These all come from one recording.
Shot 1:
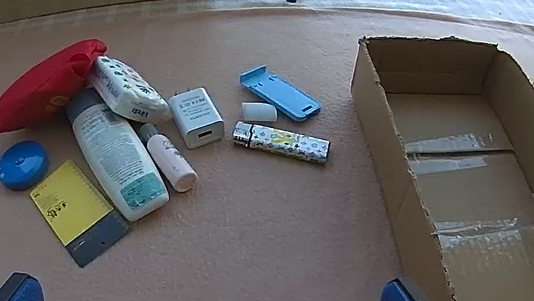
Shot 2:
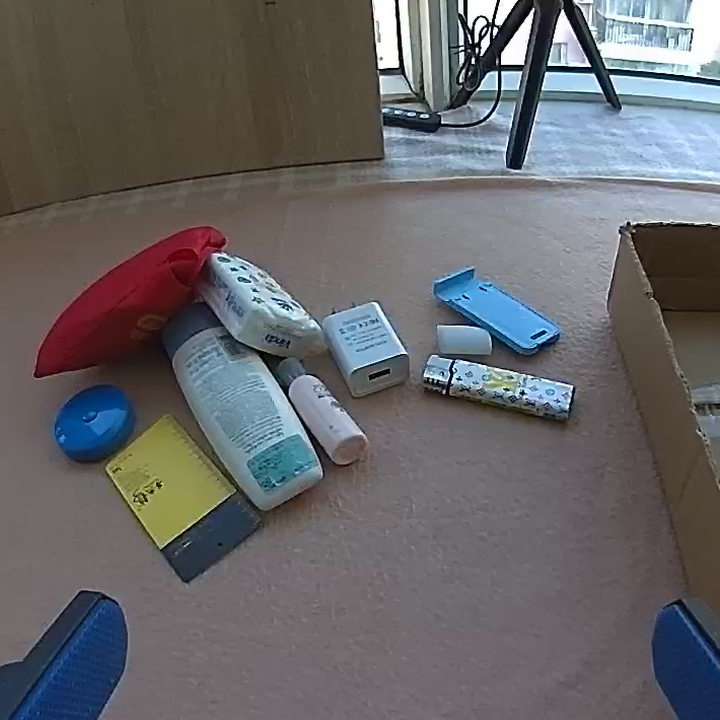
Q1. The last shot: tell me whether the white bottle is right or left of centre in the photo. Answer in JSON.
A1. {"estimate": "left"}

